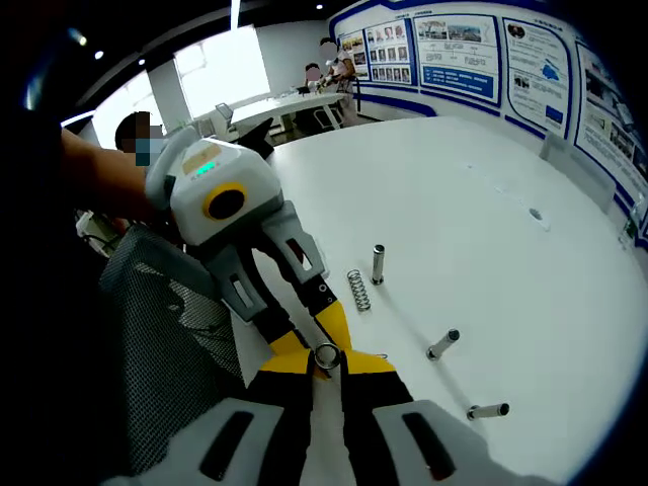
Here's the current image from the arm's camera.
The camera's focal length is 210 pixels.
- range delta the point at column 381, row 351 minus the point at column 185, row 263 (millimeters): -47
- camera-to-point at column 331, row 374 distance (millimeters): 191
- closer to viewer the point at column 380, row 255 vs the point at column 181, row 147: point at column 181, row 147
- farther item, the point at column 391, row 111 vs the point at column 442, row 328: point at column 391, row 111
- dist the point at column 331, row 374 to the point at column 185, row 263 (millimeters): 232
